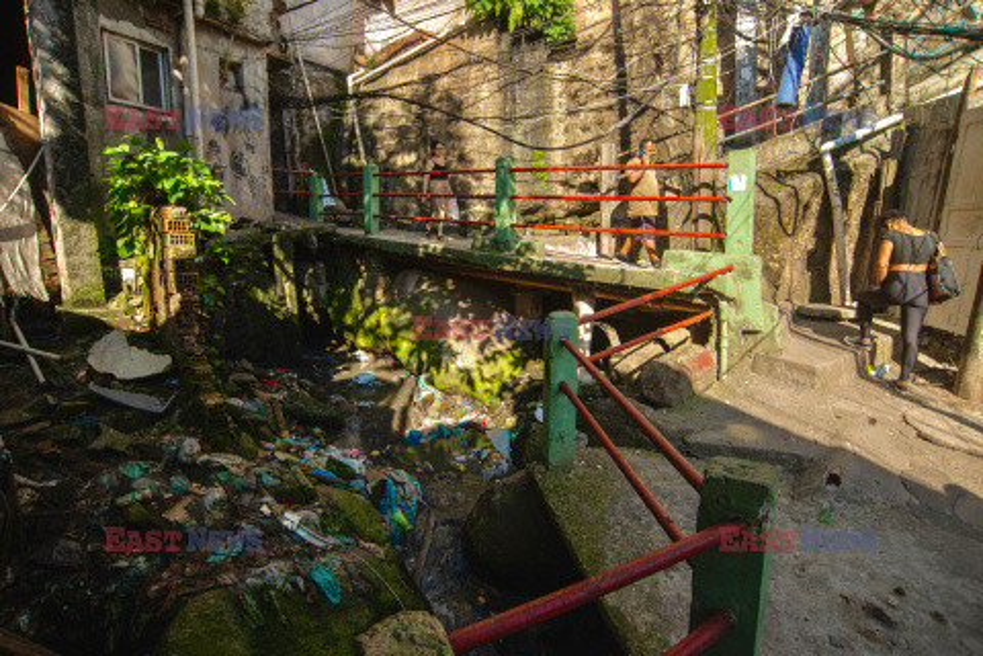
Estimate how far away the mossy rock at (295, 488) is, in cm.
368.4
